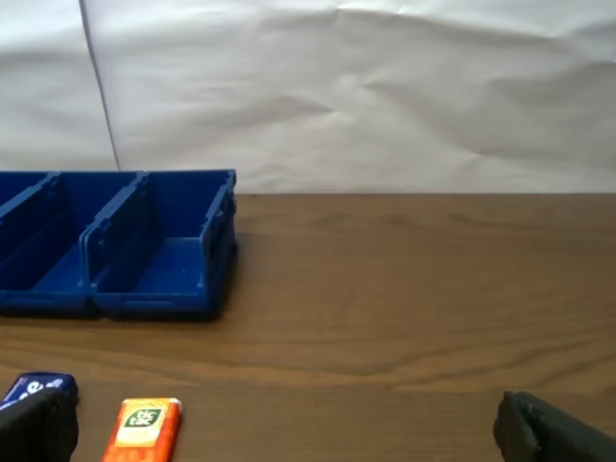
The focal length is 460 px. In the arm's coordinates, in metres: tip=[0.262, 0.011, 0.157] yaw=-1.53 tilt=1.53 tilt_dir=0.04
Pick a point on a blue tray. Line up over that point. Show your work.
Blue tray: at (57, 237)
Spot straight below the gripper: below the picture
Gap right in the picture ≈ -0.251 m
Gap up in the picture ≈ 0.338 m
Picture right, in the arm's axes = (cos(yaw), sin(yaw)) = (cos(-1.53), sin(-1.53)) = (0.041, -0.999)
Picture up, in the arm's axes = (-sin(yaw), cos(yaw)) = (0.999, 0.041)
Move = gap right × picture right + gap up × picture up = -0.251 × (0.041, -0.999) + 0.338 × (0.999, 0.041) = (0.327, 0.265) m
Target = tip + move = (0.262, 0.011) + (0.327, 0.265) = (0.589, 0.276) m
Length of the move = √(0.327² + 0.265²) = 0.421 m
Lined up already (within 0.02 m)? 0.421 ≥ 0.02, so no
